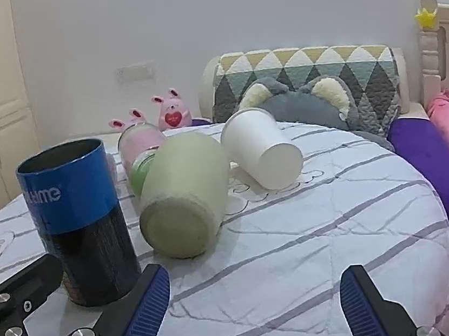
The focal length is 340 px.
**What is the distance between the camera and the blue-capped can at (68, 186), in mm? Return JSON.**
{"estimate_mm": 177}

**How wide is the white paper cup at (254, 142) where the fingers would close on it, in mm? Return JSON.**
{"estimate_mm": 57}

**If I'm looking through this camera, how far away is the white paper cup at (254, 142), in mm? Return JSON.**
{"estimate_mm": 338}

